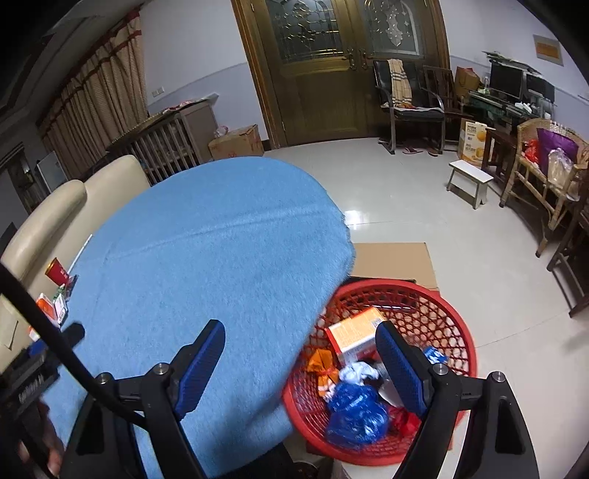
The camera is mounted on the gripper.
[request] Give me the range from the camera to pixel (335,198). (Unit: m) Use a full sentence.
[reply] Pixel (335,198) has a depth from the camera of 1.487m.
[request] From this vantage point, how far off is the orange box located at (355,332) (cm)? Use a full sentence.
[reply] Relative to the camera, the orange box located at (355,332) sits at a depth of 29.1cm.
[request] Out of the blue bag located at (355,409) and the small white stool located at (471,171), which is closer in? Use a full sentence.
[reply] Comparing the blue bag located at (355,409) and the small white stool located at (471,171), the smaller distance from the camera belongs to the blue bag.
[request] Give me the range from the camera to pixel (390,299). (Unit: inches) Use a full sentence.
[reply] Pixel (390,299) lies at roughly 12.1in from the camera.
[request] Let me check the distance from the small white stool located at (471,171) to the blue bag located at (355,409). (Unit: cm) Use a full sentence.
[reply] A straight line from the small white stool located at (471,171) to the blue bag located at (355,409) would be 159.5cm long.
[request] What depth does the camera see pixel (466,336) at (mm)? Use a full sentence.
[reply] Measured from the camera, pixel (466,336) is 215mm away.
